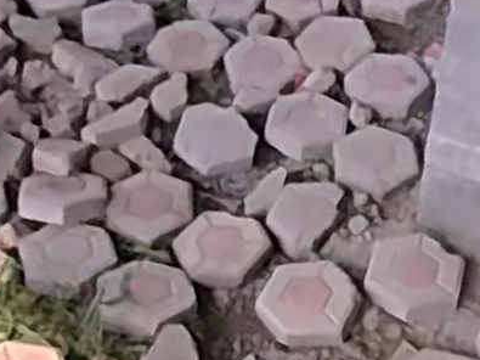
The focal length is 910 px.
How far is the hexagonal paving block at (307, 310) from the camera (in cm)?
194.9
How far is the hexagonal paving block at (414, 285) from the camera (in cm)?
197.8
